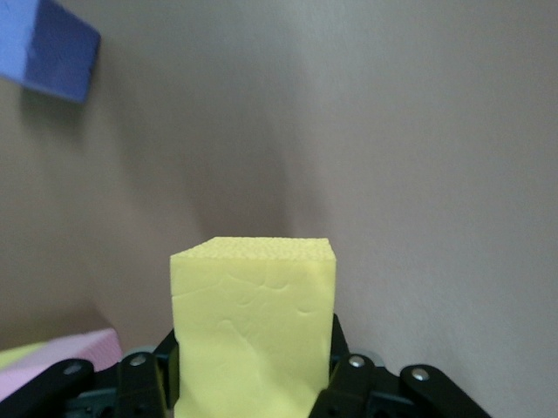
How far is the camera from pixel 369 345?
0.841ft

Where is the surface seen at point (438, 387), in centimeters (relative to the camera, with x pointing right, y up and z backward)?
(4.7, -5.2, -10.1)

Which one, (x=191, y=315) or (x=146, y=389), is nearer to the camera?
(x=146, y=389)

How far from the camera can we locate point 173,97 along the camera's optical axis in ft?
0.868

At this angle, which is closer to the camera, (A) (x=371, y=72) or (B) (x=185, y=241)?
(A) (x=371, y=72)

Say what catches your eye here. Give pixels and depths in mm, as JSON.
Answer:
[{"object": "yellow cube", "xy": [254, 326], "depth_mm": 120}]

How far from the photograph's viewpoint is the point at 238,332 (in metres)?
0.121

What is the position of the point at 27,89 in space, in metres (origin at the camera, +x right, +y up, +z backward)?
(-0.212, 0.103, -0.280)

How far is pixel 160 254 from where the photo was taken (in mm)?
273

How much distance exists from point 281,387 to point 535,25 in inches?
11.02

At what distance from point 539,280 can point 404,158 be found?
0.129 meters

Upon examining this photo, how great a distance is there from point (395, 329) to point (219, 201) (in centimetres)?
16.6

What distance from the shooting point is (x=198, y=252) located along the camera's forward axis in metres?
0.131

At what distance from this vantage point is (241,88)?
0.845ft

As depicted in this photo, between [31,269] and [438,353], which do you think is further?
[31,269]

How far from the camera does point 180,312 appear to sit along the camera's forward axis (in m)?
0.123

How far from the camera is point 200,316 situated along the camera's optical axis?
4.81 inches

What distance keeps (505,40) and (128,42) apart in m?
0.280
